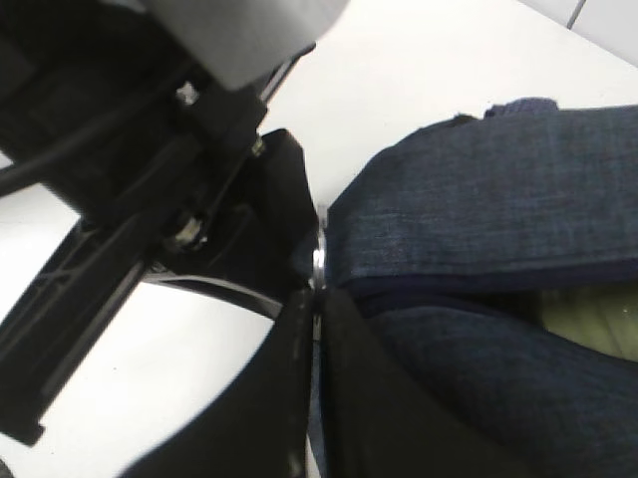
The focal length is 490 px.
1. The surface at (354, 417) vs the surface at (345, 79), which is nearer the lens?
The surface at (354, 417)
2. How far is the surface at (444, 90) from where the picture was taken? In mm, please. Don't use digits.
Four hundred sixty-three millimetres
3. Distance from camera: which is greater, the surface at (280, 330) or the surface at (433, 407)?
The surface at (280, 330)
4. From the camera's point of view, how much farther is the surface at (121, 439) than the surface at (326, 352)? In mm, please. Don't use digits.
One hundred eighty-three millimetres
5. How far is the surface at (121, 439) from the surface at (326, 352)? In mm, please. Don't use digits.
Two hundred thirty-six millimetres
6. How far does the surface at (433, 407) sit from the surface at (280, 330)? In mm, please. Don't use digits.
Thirty-four millimetres
